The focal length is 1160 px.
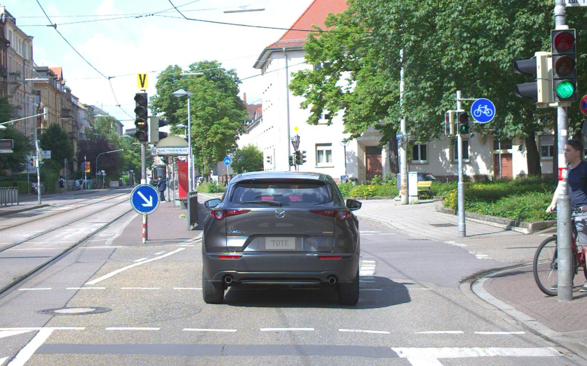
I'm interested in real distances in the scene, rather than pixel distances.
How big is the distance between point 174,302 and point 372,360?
446 cm

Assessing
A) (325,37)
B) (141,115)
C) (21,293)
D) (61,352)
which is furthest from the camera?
(325,37)

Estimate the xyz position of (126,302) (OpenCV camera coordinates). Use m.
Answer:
(-1.91, 1.36, 13.31)

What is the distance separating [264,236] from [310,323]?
1.15m

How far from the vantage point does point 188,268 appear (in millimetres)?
18341

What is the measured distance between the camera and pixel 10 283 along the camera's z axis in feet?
52.1

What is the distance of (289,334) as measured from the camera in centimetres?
1082

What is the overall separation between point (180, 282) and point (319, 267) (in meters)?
3.99

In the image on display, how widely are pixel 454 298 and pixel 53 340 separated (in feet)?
18.2

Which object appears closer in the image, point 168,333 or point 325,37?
point 168,333

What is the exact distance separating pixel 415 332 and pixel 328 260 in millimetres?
1578

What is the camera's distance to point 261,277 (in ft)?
40.6

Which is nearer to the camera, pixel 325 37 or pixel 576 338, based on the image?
pixel 576 338

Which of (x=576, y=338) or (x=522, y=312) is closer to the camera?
(x=576, y=338)

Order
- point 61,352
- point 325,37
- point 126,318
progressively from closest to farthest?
point 61,352, point 126,318, point 325,37

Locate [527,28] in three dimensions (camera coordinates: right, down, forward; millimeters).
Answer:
(6224, -4093, 30935)

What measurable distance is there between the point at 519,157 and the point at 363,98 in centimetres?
1106

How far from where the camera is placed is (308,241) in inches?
489

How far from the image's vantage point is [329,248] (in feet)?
40.6

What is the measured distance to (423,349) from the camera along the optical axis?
399 inches

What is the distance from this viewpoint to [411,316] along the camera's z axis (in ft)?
40.4

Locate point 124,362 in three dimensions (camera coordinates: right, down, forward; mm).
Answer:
(-1335, 1413, 9177)

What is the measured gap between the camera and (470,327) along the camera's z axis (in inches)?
457
